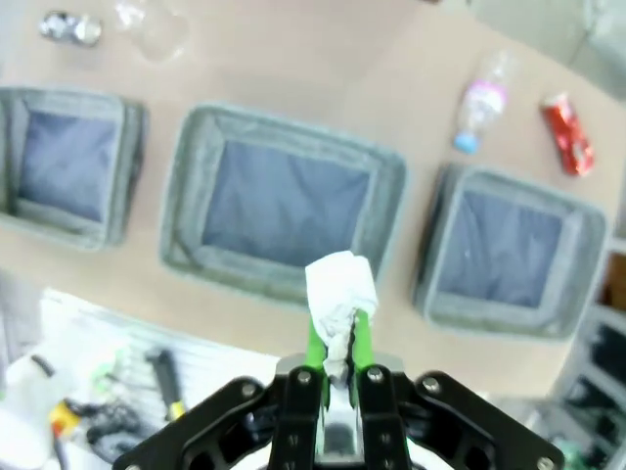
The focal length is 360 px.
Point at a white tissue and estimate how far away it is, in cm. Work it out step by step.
Position in the image: (339, 281)
Endpoints: (313, 322), (376, 306)
Size in the image = √((376 − 313)² + (322 − 306)²) = 65 px
Physical size ≈ 2.7 cm
Distance = focal length × physical size / size in the image = 360 × 2.7 / 65 = 15.0 cm
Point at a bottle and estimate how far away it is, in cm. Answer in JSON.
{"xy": [483, 103], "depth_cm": 42.1}
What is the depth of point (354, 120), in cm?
47.5
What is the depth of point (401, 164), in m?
0.420
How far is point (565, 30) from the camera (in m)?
1.157
